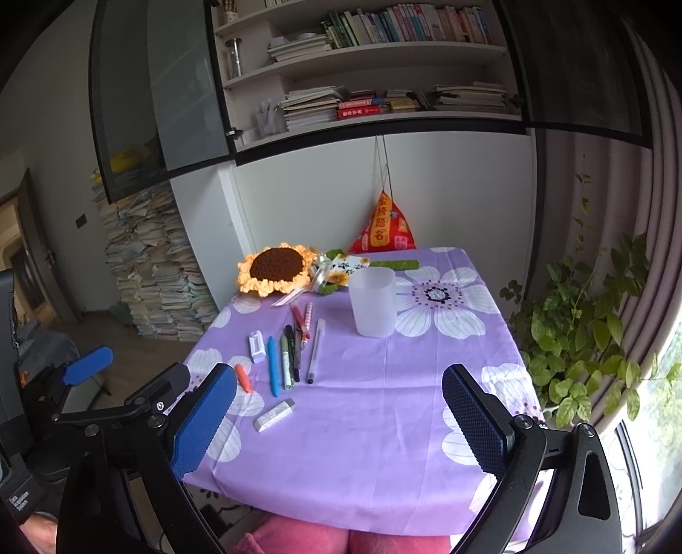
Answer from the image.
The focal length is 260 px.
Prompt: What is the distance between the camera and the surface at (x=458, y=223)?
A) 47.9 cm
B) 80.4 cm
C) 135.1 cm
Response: B) 80.4 cm

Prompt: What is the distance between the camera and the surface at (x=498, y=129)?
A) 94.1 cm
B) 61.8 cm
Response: B) 61.8 cm

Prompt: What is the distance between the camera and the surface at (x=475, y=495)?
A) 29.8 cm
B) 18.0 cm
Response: B) 18.0 cm

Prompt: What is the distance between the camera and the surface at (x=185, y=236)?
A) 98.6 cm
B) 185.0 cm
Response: A) 98.6 cm

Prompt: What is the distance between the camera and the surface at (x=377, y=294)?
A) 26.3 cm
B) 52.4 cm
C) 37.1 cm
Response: C) 37.1 cm

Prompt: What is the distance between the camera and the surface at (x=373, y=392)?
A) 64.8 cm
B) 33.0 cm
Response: B) 33.0 cm

